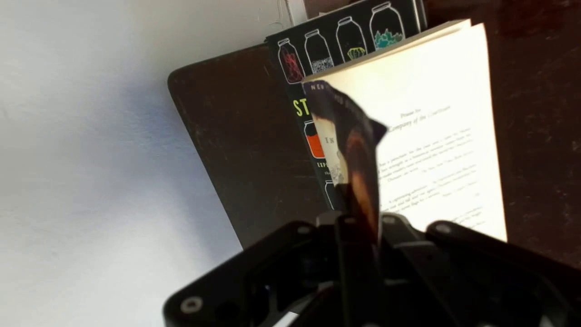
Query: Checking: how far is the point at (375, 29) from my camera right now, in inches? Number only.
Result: 10.6
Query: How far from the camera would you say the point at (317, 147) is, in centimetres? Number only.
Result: 37.2
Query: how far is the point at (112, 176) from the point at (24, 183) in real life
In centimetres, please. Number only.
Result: 14.4
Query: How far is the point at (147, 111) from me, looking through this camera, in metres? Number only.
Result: 0.736
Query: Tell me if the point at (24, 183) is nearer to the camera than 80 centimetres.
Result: yes
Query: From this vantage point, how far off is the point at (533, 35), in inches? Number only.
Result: 9.5
